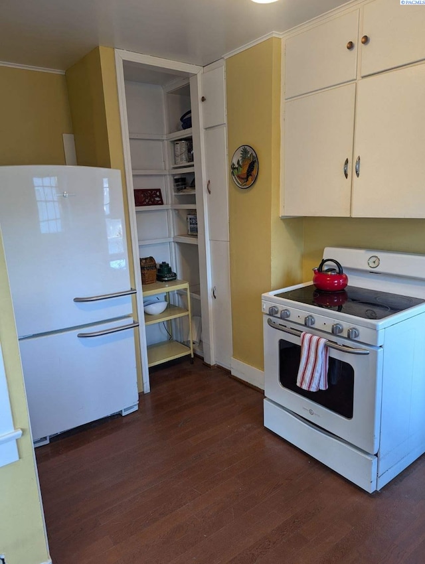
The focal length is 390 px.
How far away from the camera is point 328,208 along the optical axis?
2225 millimetres

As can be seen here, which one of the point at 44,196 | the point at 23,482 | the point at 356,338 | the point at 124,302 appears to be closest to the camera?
the point at 23,482

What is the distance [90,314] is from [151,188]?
4.87ft

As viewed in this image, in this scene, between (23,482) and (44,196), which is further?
(44,196)

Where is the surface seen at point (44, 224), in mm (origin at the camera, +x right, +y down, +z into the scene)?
(-907, -311, 2084)

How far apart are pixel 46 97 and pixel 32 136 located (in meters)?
0.30

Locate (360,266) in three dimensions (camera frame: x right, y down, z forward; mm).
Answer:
(877, -92, 2277)

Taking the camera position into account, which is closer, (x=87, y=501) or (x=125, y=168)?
(x=87, y=501)

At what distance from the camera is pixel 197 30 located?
7.16 feet

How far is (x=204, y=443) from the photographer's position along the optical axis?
2260 millimetres

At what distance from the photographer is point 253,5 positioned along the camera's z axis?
1899 mm

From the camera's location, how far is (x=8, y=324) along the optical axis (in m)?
1.27

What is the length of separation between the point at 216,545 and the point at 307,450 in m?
0.72

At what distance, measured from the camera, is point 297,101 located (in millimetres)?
2283

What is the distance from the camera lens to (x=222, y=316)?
10.0 feet

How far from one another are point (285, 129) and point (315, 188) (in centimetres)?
44

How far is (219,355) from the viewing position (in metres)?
3.19

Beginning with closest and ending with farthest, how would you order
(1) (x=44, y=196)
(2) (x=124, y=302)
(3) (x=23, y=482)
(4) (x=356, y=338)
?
(3) (x=23, y=482) → (4) (x=356, y=338) → (1) (x=44, y=196) → (2) (x=124, y=302)

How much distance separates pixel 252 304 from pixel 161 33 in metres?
1.77

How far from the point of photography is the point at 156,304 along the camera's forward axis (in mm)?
3191

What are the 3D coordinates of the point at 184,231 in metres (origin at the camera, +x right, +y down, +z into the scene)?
(-0.26, -0.46, 3.54)

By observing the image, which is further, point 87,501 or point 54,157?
point 54,157

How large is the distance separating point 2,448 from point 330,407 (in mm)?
1461
